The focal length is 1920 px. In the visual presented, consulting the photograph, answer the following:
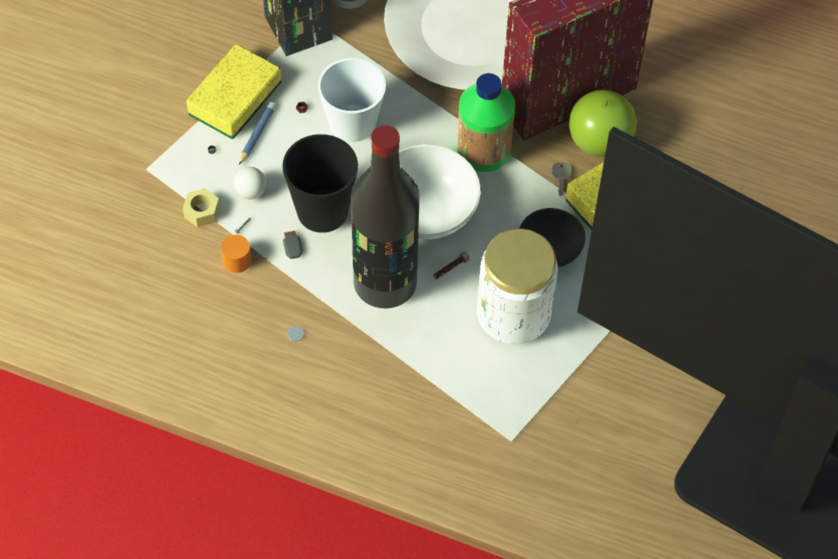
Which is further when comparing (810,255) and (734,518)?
(734,518)

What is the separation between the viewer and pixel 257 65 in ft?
7.89

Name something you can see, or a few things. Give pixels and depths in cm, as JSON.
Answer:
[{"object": "bowl", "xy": [558, 232], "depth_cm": 232.0}, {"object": "cylinder", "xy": [236, 253], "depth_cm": 226.7}]

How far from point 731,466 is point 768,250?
41.0 centimetres

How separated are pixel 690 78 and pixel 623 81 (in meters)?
0.10

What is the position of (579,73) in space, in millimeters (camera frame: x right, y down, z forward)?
(194, -249, 2330)

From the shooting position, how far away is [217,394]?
7.250ft

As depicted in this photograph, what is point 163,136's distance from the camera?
7.837 feet

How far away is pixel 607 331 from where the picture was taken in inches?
88.86

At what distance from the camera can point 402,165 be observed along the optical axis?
234.4 cm

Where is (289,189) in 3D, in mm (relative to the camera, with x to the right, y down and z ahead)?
(-152, -105, 2261)

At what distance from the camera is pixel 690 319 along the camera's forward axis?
200.7cm

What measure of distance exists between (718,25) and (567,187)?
34.5 centimetres

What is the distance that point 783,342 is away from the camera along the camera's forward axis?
1939 millimetres

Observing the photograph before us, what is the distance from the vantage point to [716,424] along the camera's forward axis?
7.184 feet

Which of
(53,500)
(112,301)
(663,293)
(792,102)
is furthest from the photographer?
(53,500)

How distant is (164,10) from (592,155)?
58.7 cm

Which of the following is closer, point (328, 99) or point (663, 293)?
point (663, 293)
